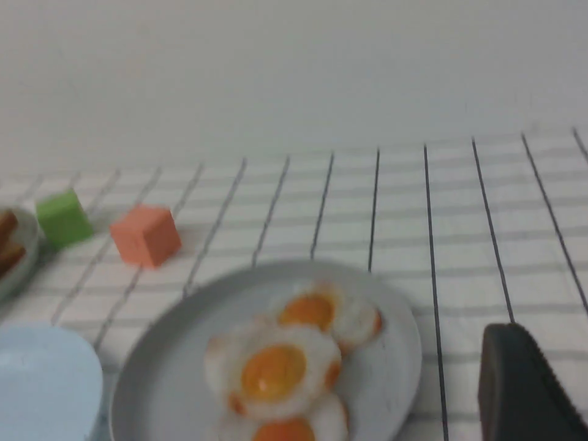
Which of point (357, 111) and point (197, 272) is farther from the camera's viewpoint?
point (357, 111)

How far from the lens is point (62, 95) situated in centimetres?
62.8

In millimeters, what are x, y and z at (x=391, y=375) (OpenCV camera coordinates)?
(59, 94, 333)

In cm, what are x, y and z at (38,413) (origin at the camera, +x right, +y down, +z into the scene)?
(-16.2, 12.3, 36.9)

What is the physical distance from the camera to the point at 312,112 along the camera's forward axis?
585 mm

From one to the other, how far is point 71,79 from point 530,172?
47.5cm

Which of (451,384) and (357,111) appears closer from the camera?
(451,384)

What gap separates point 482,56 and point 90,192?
0.437m

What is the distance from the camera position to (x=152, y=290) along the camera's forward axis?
459 millimetres

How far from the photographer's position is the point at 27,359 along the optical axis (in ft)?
1.345

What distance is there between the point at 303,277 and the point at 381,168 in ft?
0.602

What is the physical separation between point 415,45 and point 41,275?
0.401 metres

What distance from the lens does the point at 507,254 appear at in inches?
15.82

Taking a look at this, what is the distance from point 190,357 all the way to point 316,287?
0.099 metres

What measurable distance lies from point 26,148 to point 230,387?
0.473 metres

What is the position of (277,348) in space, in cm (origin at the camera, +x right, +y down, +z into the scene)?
(-1.0, 8.0, 35.0)

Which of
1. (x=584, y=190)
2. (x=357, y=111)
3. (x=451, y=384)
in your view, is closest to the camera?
(x=451, y=384)

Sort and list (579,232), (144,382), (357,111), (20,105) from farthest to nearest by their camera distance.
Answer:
(20,105)
(357,111)
(579,232)
(144,382)

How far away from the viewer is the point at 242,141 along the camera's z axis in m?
0.620

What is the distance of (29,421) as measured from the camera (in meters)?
0.365

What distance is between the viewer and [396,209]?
0.483 m

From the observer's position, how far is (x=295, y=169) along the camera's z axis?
1.923 feet

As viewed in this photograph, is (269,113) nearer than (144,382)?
No
